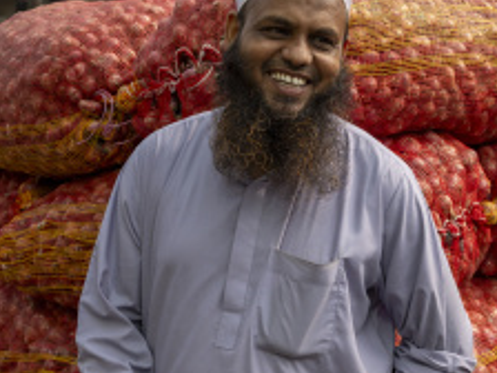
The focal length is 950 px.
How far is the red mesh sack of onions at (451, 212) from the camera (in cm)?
237.3
